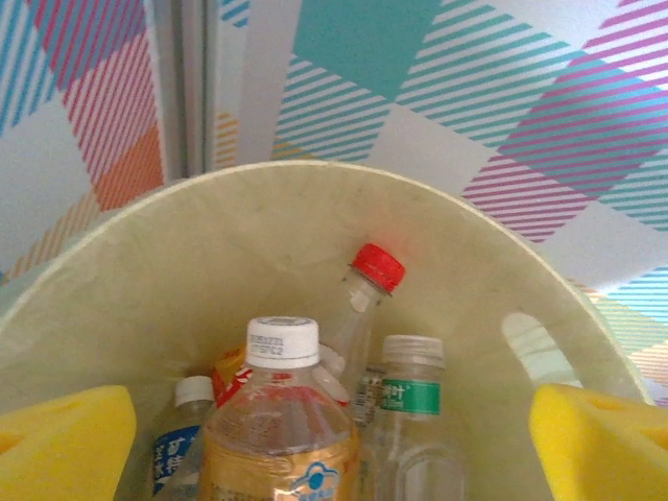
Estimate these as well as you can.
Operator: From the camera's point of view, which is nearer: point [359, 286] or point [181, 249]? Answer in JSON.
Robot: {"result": "point [181, 249]"}
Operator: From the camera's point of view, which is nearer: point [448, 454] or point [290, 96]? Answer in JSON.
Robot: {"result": "point [448, 454]"}
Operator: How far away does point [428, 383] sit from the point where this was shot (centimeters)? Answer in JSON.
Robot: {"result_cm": 25.3}
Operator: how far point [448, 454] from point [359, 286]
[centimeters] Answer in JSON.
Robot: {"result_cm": 10.9}
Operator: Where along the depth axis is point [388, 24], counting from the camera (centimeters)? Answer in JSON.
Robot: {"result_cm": 27.1}
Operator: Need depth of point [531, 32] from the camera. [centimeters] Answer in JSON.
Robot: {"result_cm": 24.6}
